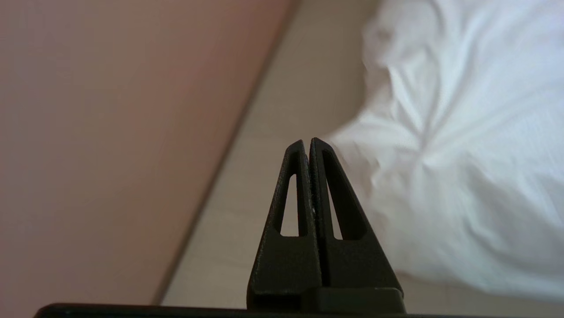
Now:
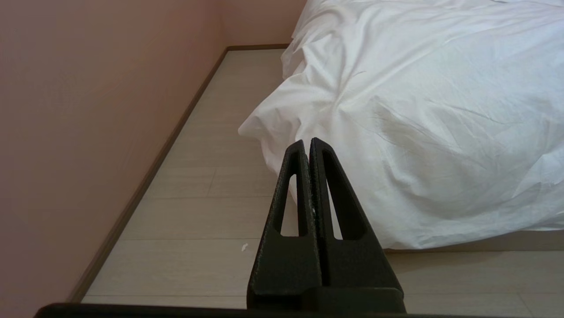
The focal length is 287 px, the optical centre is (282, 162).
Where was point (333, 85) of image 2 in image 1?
[420, 128]
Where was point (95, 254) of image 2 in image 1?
[187, 222]
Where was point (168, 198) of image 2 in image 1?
[243, 171]
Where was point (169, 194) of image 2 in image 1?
[244, 167]
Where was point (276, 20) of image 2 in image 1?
out of view
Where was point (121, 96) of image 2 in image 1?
[201, 78]
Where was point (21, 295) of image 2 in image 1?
[142, 260]
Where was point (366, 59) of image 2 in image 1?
[464, 103]
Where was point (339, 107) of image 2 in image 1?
[423, 160]
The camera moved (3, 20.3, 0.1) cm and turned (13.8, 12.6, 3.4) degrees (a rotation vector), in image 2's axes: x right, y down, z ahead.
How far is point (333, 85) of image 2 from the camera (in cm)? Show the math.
Match in image 1: (420, 128)
Lens distortion: small
Corrected for the turn = (420, 128) rotated by (-13.8, -12.6, -3.4) degrees = (348, 192)
Shift in y = 192 - 85 = 107 px
Pixels from centre = 192 - 162 = 30 px
Depth = (focal length * move down - pixels from centre * move ahead) / shift = (287 * 20.3 - 30 * 0.1) / 107 = (5826.1 - 3) / 107 = 5823.1 / 107 = 54.4 cm
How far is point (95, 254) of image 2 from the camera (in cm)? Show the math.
Match in image 1: (187, 222)
Lens distortion: small
Corrected for the turn = (187, 222) rotated by (-13.8, -12.6, -3.4) degrees = (103, 321)
Shift in y = 321 - 254 = 67 px
Pixels from centre = 321 - 162 = 159 px
Depth = (focal length * move down - pixels from centre * move ahead) / shift = (287 * 20.3 - 159 * 0.1) / 67 = (5826.1 - 15.9) / 67 = 5810.2 / 67 = 86.7 cm
